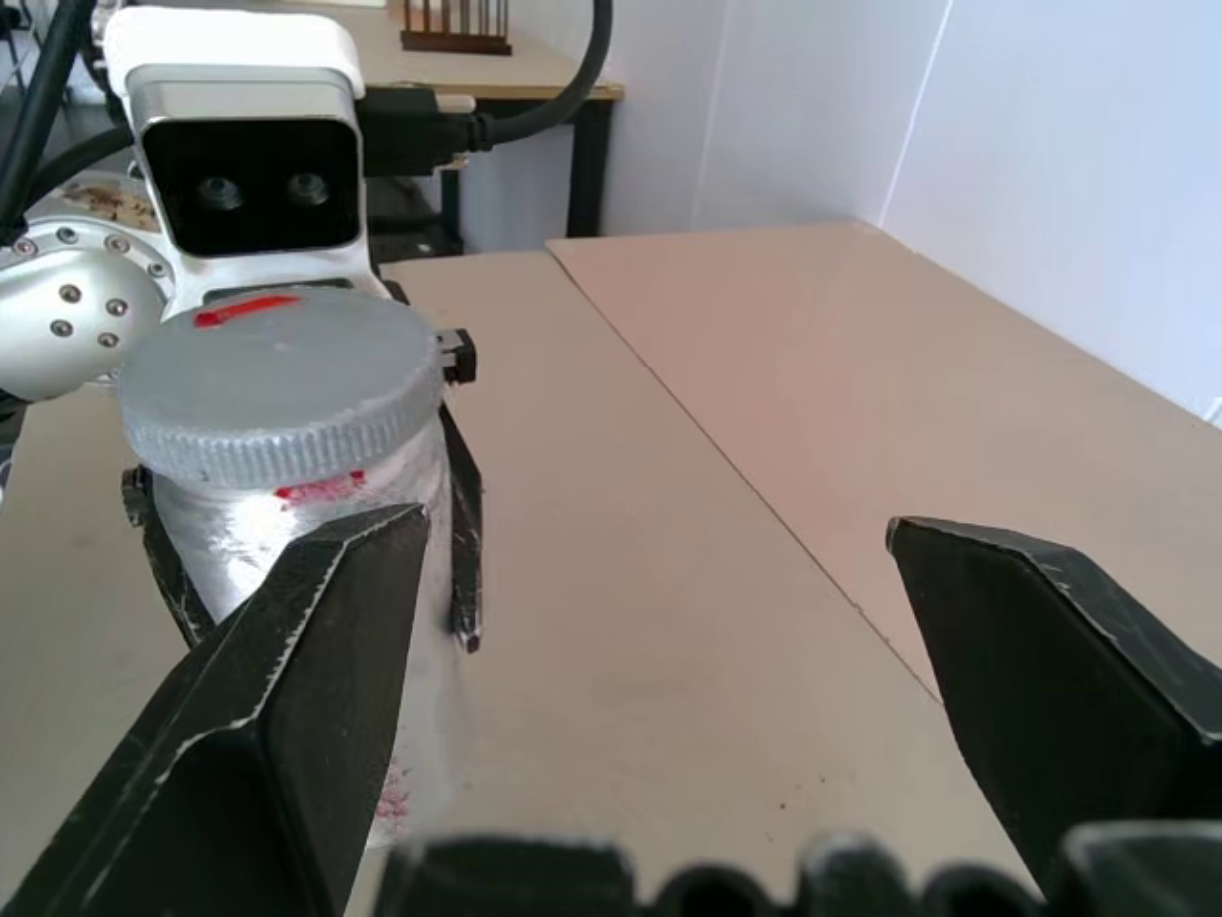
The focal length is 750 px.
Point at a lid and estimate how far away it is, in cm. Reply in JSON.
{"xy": [298, 383], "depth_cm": 11.6}
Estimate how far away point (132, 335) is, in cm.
23.0
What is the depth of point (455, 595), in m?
0.15
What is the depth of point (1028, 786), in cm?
7.5
